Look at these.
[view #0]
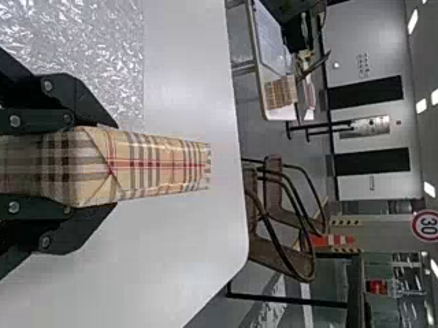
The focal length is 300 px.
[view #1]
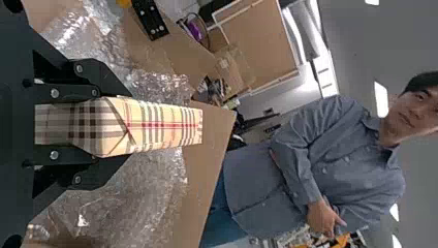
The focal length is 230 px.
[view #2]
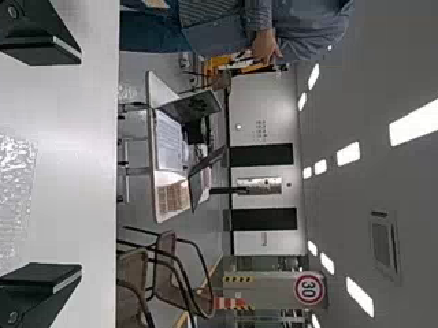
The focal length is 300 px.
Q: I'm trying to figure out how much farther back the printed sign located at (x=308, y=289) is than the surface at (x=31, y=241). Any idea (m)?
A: roughly 4.06 m
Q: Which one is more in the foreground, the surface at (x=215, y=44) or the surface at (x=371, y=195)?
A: the surface at (x=215, y=44)
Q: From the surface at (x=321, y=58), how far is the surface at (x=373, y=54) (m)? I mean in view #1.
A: roughly 1.08 m
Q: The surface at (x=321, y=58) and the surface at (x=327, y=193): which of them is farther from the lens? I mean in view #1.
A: the surface at (x=321, y=58)
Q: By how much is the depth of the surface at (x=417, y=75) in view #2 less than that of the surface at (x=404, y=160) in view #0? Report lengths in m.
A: 5.57 m
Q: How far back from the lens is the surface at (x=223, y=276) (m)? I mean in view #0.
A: roughly 0.43 m
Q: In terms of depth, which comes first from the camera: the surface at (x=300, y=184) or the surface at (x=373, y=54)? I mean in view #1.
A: the surface at (x=300, y=184)
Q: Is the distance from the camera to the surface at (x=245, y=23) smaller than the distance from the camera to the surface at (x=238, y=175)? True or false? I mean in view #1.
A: false
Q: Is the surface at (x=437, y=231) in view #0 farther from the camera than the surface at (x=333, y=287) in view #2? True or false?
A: false
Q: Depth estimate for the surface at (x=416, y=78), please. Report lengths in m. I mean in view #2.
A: roughly 2.95 m
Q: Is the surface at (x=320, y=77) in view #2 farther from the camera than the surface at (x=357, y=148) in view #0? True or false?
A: false
